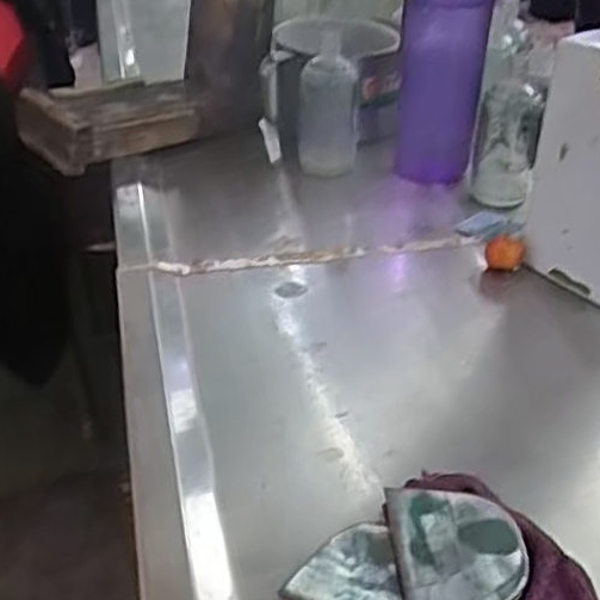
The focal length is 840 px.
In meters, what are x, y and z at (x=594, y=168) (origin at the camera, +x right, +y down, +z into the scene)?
(0.206, -0.091, 0.590)

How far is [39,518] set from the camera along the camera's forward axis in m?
1.18

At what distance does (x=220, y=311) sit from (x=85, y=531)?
671 millimetres

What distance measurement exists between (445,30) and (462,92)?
0.06 meters

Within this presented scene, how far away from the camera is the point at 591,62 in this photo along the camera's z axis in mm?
570

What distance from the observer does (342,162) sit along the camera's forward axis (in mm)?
806

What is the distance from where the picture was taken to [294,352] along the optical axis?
0.57 meters

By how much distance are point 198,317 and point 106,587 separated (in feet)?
2.03

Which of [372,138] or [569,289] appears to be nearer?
[569,289]

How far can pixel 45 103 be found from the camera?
839 mm

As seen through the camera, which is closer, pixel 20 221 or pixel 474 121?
pixel 474 121

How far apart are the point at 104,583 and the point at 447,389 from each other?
658 mm

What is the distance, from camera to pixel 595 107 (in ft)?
1.89

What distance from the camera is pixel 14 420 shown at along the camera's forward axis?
1483mm

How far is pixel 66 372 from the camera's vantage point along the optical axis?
1442 mm

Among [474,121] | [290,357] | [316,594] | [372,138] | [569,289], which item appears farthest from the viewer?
[372,138]

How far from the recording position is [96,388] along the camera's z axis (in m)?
1.47

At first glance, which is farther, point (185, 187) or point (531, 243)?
point (185, 187)

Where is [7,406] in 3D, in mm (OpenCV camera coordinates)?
(-512, 187, 1470)

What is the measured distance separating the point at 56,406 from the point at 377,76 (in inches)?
35.58

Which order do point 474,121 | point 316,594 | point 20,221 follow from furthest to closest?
point 20,221 → point 474,121 → point 316,594

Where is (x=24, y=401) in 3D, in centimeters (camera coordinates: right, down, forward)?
(-48.1, 17.8, 146.3)

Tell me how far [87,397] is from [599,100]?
1.11m
